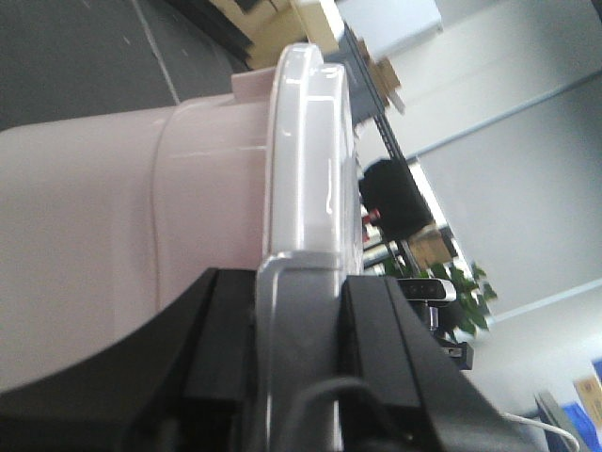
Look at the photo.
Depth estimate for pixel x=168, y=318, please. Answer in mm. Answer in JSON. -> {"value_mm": 90}
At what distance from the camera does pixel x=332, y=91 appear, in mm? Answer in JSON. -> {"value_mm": 134}
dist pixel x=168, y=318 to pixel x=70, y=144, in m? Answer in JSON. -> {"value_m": 0.117}
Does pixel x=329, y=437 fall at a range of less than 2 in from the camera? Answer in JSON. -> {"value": false}
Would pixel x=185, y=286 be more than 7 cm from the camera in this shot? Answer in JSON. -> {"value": true}
